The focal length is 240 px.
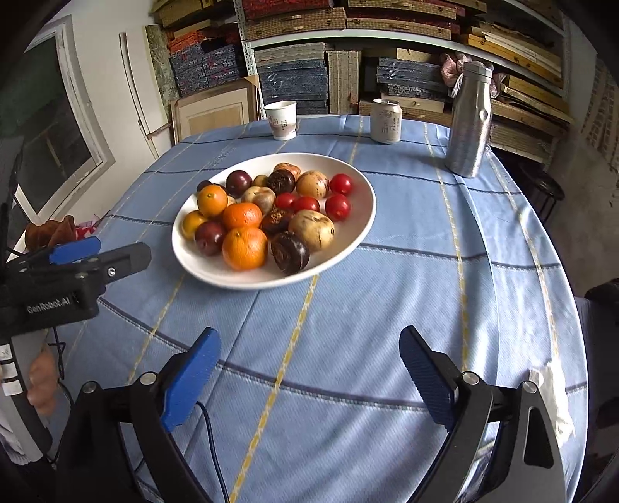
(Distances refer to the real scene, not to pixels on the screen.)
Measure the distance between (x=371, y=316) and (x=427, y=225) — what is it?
0.149m

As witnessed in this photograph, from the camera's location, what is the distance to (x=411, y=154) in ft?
1.310

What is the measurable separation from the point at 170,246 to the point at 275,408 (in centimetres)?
26.5

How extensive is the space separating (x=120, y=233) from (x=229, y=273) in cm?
30.3

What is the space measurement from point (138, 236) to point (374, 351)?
15.75 inches

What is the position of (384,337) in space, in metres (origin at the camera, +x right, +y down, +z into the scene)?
(0.065, 0.065, 0.197)

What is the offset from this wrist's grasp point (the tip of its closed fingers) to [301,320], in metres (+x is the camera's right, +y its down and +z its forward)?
(-0.010, 0.016, 0.088)

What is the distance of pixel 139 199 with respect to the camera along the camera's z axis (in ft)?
1.334

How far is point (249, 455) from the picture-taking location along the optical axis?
0.464ft

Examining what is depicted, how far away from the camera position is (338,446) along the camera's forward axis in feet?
0.470

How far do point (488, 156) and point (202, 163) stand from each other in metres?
0.641

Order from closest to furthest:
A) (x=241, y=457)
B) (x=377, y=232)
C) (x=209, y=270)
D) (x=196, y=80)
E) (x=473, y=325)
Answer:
(x=241, y=457)
(x=473, y=325)
(x=209, y=270)
(x=377, y=232)
(x=196, y=80)

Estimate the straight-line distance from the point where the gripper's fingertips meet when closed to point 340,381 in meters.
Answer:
0.081

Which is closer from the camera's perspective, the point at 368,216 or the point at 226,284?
the point at 226,284

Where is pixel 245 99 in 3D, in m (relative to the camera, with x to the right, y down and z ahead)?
(-0.369, -0.925, 1.070)

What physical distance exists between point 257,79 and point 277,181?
118.1cm

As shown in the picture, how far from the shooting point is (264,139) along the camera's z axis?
508 mm

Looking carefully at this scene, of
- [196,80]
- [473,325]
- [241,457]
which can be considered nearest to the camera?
[241,457]

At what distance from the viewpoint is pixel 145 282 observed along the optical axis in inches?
10.53

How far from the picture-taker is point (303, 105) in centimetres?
116.2

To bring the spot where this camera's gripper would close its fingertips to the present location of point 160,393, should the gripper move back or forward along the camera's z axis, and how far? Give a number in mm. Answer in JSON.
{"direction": "back", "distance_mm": 66}

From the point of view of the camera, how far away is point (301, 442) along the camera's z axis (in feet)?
0.487

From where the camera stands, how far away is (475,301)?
0.643ft

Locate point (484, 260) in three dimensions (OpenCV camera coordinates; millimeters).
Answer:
(196, -3, 219)

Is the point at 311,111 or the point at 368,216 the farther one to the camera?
the point at 311,111

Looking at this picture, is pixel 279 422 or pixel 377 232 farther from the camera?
pixel 377 232

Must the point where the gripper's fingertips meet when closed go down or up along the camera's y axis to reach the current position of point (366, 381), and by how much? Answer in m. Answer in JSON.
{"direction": "down", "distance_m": 0.060}
